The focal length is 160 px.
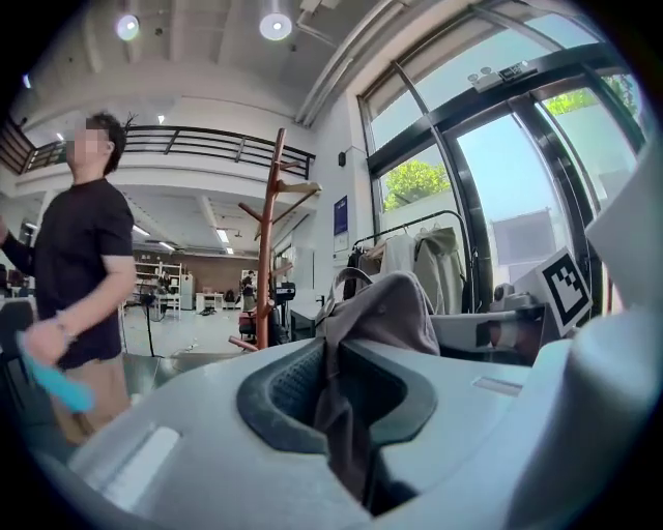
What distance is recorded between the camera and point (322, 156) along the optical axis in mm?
2539

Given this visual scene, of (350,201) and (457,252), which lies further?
(350,201)

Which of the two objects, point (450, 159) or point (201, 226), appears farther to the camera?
point (201, 226)

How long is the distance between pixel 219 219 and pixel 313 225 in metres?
2.551

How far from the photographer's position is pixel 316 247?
97.69 inches

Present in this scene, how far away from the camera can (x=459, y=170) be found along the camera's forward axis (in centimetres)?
97.9

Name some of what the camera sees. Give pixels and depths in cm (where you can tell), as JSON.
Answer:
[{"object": "cap", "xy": [380, 317]}, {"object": "coat rack", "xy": [266, 239], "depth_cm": 43.9}]

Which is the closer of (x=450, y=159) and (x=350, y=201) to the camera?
(x=450, y=159)

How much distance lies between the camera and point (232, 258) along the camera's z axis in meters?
5.803

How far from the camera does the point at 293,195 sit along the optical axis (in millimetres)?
2421

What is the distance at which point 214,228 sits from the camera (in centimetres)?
328.8

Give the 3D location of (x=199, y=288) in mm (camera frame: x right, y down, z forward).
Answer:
(-5191, 950, 5084)

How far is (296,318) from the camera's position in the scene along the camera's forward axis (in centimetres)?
196.2

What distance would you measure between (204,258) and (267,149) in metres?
5.136

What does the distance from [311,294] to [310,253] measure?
2.237 feet

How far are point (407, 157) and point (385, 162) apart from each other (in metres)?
0.266

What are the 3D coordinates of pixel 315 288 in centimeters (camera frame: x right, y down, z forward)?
(-24.2, 37.1, 238.3)

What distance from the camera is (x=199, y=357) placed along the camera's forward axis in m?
1.832
